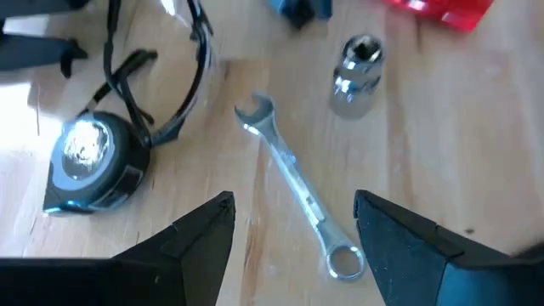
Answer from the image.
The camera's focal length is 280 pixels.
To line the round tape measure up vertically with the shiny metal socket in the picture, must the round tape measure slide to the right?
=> yes
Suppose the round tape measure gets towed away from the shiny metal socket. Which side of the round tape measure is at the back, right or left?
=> right
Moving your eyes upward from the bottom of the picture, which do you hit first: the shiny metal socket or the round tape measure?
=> the round tape measure
